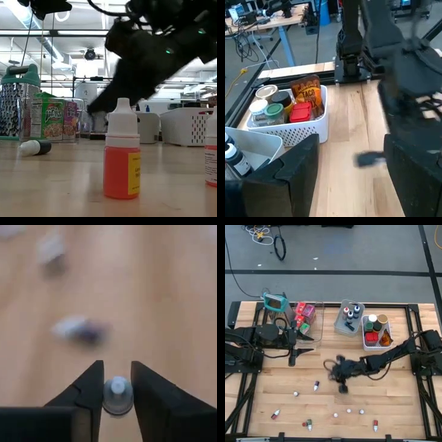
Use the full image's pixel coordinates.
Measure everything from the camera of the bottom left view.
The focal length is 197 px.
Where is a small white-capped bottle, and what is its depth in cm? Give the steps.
Position in the image: (118, 397)
Opposite edges: (118, 376), (118, 415)
Apparent size = 415 - 376 = 39 px
Actual size ≈ 1.8 cm
Depth = focal length * actual size / apparent size = 197 * 1.8 / 39 = 9.1 cm
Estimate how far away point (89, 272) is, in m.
0.248
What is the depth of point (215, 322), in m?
0.195
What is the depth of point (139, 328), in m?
0.196
